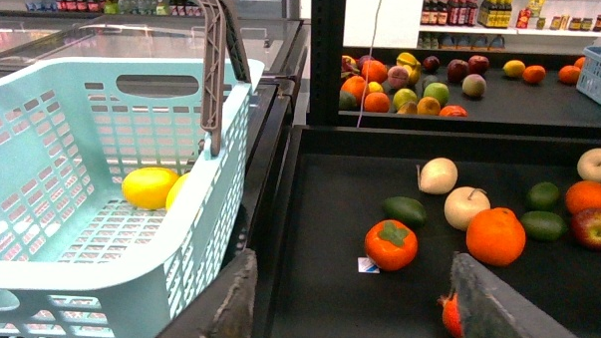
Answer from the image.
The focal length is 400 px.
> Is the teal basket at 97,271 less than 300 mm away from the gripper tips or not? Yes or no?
Yes
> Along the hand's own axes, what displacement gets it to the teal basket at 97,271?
Left 105 mm, down 51 mm, forward 53 mm
